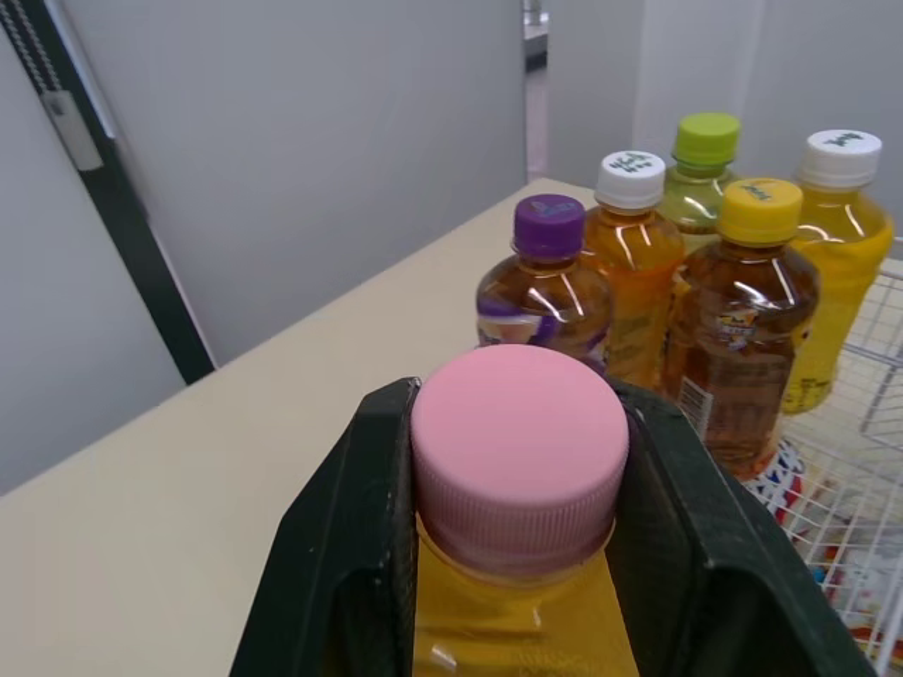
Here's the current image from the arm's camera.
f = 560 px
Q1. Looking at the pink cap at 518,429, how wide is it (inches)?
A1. 1.1 in

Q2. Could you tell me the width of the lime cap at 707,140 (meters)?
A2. Approximately 0.030 m.

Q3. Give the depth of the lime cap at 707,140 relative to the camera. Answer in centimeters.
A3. I'd say 28.1 cm.

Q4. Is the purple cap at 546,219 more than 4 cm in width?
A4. No.

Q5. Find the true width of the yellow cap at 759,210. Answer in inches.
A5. The yellow cap at 759,210: about 1.1 in.

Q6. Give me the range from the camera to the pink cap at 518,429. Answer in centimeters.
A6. Maybe 7.8 cm.

